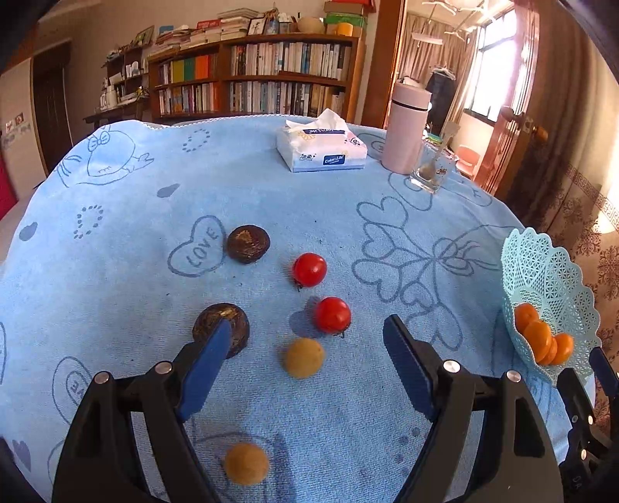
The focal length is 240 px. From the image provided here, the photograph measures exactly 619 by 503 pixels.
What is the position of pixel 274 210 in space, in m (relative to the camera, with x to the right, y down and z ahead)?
(-0.037, -0.051, 0.263)

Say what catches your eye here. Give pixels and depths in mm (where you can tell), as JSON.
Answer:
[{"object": "basket", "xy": [549, 279]}, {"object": "spoon", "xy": [428, 174], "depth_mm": 348}, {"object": "tissue pack", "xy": [321, 149], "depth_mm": 317}, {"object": "pink flask", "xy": [406, 132], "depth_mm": 324}, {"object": "red tomato", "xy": [333, 314], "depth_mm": 163}, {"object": "dark brown fruit", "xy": [248, 244], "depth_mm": 200}]

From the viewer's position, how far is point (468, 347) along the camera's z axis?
0.548ft

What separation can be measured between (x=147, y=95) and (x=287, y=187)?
2028mm

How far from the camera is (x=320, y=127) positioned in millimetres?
336

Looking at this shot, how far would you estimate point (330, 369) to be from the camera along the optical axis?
0.503 ft

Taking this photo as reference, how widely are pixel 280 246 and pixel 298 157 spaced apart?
0.503ft

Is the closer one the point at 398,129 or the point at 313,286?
the point at 313,286

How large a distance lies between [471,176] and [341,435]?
293.5 cm

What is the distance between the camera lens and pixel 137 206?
243 millimetres

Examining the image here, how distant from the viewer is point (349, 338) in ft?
0.564

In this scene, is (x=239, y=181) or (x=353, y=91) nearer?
(x=239, y=181)

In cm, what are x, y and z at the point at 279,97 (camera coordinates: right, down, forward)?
(-16.1, -91.3, 115.3)

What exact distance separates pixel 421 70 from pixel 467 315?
5.235m

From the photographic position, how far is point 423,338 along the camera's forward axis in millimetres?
173

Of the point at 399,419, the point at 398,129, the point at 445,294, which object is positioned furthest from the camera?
the point at 398,129

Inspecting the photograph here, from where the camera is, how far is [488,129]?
226.7 centimetres

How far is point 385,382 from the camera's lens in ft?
0.485
